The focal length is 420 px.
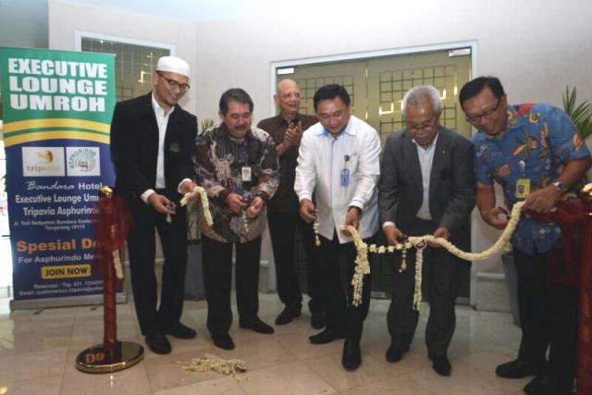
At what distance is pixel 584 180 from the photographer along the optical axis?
199 centimetres

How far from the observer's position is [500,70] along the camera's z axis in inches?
129

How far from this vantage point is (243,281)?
8.66 ft

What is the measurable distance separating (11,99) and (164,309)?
2184mm

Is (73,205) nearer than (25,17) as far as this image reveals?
Yes

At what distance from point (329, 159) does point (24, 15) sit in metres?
3.78

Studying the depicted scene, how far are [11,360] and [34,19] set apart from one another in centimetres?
349

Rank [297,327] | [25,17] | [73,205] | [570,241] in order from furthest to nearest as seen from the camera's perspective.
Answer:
[25,17] → [73,205] → [297,327] → [570,241]

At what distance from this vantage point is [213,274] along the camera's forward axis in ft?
8.18

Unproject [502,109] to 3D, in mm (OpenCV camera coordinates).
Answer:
(937, -398, 1887)

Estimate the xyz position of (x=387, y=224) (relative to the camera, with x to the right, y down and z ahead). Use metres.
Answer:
(0.48, 0.14, 2.18)

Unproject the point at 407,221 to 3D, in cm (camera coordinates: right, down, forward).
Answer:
(60, 13, 223)

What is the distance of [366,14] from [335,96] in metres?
1.84

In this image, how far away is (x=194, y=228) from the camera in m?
3.87

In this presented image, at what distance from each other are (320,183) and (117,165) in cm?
116

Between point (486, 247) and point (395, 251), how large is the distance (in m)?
1.50

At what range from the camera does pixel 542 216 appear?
5.86 feet

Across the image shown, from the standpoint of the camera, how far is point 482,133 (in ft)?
6.72

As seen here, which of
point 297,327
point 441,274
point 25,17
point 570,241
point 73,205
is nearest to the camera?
point 570,241

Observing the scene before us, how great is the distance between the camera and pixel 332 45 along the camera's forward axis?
376 cm

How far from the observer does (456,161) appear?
2.09 metres

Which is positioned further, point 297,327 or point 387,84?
point 387,84
